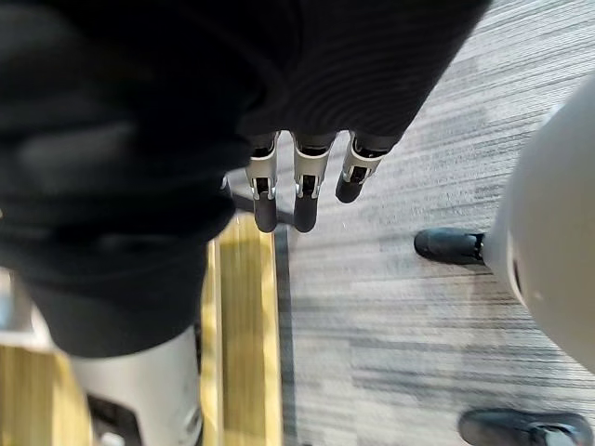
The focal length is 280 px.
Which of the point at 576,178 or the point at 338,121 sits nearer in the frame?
the point at 338,121

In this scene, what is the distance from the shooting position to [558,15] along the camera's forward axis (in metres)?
0.461

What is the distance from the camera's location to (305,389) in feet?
2.109

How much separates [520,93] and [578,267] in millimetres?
509

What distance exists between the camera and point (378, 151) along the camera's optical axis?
118 mm

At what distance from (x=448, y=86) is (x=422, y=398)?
1.956 feet

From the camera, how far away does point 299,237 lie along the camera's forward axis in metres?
0.680

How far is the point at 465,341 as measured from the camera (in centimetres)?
50.3

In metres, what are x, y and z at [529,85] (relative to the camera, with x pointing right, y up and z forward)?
(0.414, 0.257, 0.476)

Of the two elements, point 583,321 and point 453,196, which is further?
point 453,196

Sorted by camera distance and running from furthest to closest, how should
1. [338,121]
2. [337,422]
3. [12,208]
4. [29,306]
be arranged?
[337,422], [29,306], [338,121], [12,208]

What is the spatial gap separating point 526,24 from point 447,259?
44.2cm

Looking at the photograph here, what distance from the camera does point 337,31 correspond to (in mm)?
48

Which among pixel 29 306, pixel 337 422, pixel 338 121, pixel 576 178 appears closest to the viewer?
pixel 338 121

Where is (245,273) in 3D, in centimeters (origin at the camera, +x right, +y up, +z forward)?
(-9.4, -8.5, 60.6)

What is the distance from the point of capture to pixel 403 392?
0.543 metres

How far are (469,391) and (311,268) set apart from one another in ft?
1.215

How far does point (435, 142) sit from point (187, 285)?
602 millimetres

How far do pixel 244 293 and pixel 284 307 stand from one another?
12.9 centimetres

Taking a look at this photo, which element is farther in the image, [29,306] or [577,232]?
[29,306]

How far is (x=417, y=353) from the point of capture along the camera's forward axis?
537 mm

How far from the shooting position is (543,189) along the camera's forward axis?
0.482 ft

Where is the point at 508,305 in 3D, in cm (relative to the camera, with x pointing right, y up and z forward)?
(37.3, -12.1, 47.7)
